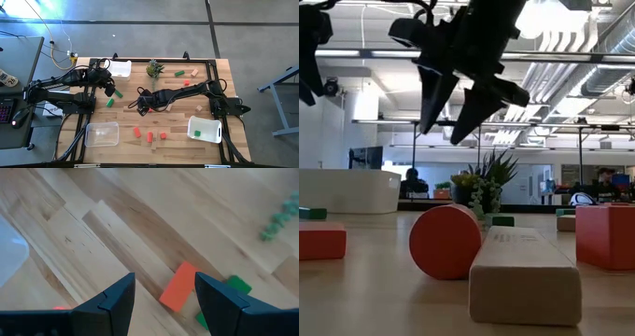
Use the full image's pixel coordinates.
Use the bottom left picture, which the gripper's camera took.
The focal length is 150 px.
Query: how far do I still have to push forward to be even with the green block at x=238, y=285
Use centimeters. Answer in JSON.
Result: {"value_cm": 7}
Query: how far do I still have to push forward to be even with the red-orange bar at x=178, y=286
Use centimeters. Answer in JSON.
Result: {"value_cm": 7}
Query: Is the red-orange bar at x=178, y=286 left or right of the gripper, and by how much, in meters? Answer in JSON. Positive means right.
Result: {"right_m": 0.02}
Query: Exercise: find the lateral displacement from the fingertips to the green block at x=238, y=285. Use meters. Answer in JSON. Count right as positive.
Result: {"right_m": 0.10}
